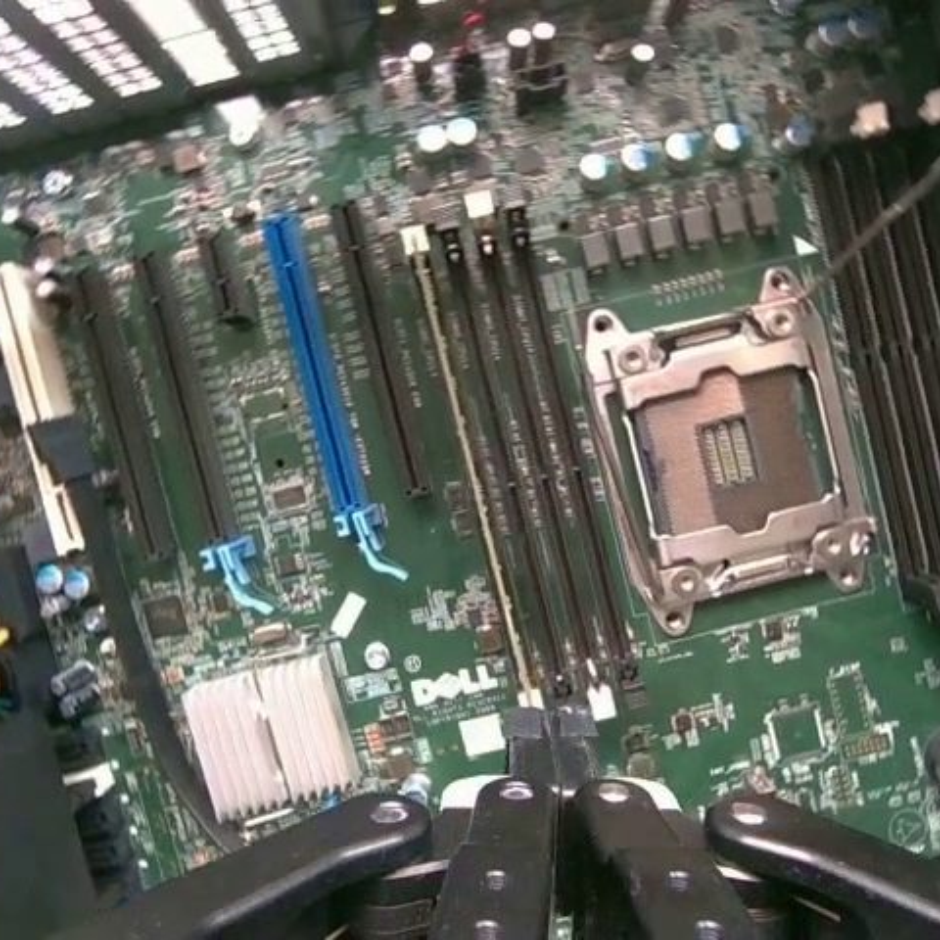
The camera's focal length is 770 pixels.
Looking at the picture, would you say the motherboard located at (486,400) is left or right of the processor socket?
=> Left.
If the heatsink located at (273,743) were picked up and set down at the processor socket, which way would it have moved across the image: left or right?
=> Right.
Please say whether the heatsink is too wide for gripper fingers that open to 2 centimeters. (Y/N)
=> Y.
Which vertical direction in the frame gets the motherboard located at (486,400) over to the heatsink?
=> Down.
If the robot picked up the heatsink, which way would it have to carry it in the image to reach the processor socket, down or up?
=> Up.
